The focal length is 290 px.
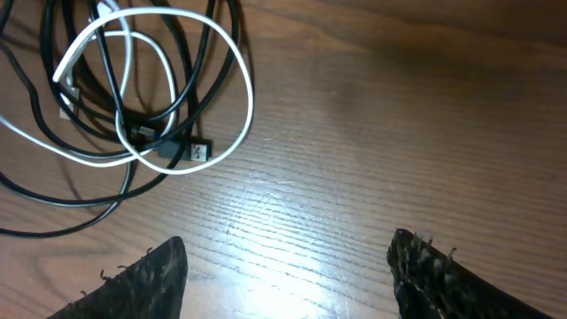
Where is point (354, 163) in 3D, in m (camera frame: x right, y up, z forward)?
(0.048, -0.003, 0.188)

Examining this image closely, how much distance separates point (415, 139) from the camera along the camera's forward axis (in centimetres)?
17.8

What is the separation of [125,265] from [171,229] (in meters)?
0.059

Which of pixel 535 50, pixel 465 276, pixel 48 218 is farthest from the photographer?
pixel 48 218

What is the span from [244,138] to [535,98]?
176 mm

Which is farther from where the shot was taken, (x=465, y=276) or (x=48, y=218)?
(x=48, y=218)

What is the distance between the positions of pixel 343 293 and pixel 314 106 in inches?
5.20

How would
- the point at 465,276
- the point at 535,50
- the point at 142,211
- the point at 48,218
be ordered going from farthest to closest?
the point at 48,218
the point at 142,211
the point at 535,50
the point at 465,276

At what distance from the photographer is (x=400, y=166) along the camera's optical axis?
182 millimetres

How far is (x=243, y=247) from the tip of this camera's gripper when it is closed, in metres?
0.127

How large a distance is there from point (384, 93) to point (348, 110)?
0.93 inches

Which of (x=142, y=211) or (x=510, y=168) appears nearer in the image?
(x=510, y=168)

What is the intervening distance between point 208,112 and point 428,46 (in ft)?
0.484

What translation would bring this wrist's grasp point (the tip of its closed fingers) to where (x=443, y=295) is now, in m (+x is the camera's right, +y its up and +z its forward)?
(0.037, 0.004, -0.031)

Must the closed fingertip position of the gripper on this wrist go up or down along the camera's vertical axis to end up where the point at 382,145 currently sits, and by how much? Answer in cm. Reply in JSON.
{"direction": "up", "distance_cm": 4.3}

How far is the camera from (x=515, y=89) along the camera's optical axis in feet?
0.534

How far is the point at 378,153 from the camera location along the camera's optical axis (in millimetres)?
184

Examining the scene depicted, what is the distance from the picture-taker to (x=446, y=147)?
17.5 centimetres

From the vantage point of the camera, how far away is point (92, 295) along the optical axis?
63 mm

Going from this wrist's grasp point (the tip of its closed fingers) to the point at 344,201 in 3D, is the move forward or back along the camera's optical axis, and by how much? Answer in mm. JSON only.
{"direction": "forward", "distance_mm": 98}

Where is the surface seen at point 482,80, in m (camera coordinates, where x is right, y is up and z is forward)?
(0.117, 0.045, 0.166)

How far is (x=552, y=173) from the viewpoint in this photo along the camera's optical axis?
0.165m

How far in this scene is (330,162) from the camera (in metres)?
0.191

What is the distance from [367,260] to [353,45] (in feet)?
0.463

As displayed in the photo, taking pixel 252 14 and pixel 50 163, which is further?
pixel 50 163

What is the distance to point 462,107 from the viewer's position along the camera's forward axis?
0.170 meters

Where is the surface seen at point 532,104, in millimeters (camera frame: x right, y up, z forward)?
(143, 31, 162)
